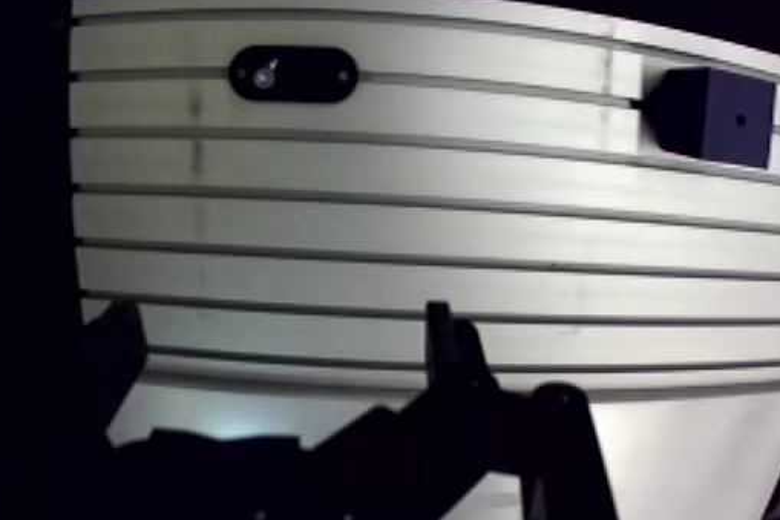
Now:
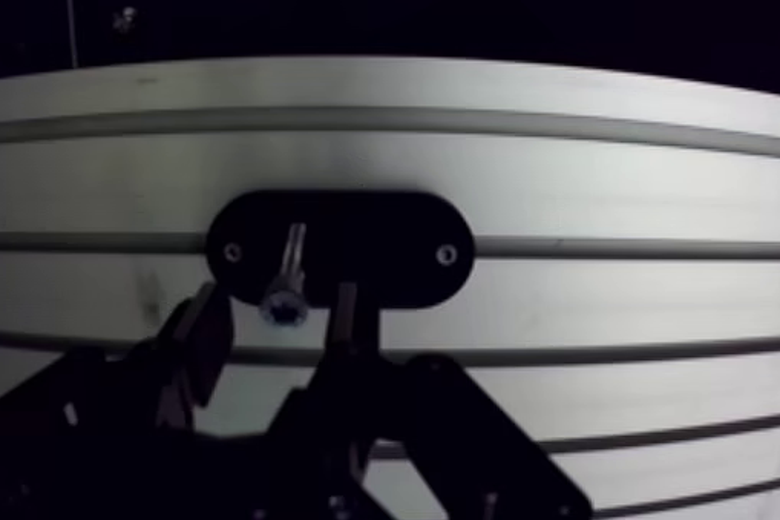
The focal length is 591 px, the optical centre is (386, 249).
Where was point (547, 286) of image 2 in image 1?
[399, 99]
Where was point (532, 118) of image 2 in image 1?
[391, 16]
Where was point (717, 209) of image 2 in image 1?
[500, 64]
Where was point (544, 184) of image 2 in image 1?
[396, 46]
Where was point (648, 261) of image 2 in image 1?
[458, 89]
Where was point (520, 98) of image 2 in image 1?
[383, 5]
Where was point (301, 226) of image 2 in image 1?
[275, 60]
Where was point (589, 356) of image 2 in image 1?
[428, 145]
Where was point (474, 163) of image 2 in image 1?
[360, 35]
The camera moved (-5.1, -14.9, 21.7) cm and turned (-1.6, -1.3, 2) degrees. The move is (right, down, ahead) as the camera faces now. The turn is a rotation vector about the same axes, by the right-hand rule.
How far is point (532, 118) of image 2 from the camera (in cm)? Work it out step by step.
In image 1: (391, 16)
Lens distortion: too large to triangulate
Depth ≈ 22.6 cm
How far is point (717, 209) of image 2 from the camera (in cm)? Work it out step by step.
In image 1: (500, 64)
Lens distortion: too large to triangulate
Depth ≈ 23.2 cm
